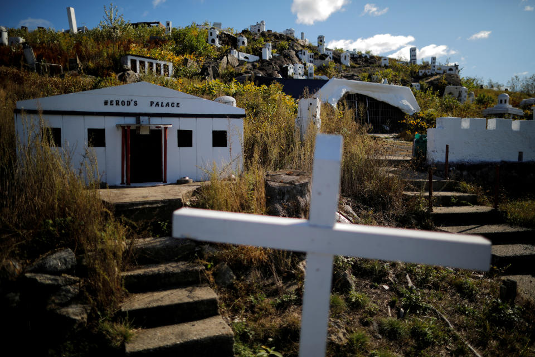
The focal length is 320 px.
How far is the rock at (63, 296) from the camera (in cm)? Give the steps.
Edges: (53, 304), (76, 285)
True size ~ 33.4 cm
Size in the image = sqrt((76 - 53)**2 + (304 - 285)**2) = 30 px
Distance from the camera = focal length * true size / size in the image = 320 * 33.4 / 30 = 356.3 cm
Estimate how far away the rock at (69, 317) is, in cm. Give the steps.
Edges: (54, 318), (90, 311)
True size ~ 38.3 cm
Size in the image = sqrt((90 - 54)**2 + (318 - 311)**2) = 37 px
Distance from the camera = focal length * true size / size in the image = 320 * 38.3 / 37 = 331.2 cm
